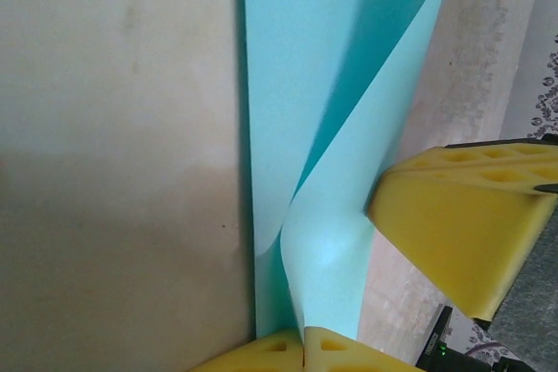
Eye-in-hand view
Prompt: I need to know whether the paper at (337, 44) is less than 200 mm from the hand's fingertips.
Response: Yes

